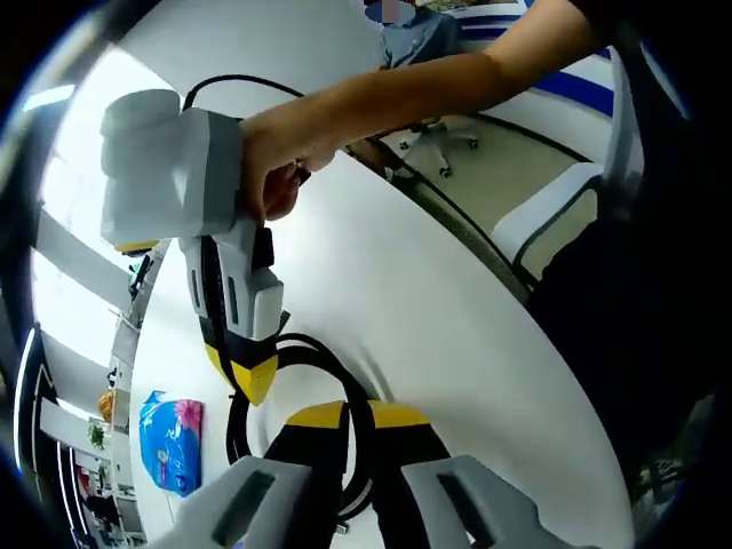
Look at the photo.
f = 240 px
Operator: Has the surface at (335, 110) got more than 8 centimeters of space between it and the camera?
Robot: Yes
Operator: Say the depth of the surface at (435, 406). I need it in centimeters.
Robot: Around 11.6 centimeters
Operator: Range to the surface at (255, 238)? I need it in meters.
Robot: Around 0.102 meters
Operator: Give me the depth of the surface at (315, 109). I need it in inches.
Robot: Around 4.1 inches
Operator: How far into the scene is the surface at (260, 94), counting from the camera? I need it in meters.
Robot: Around 1.320 meters
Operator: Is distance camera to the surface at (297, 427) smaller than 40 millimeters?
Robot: No
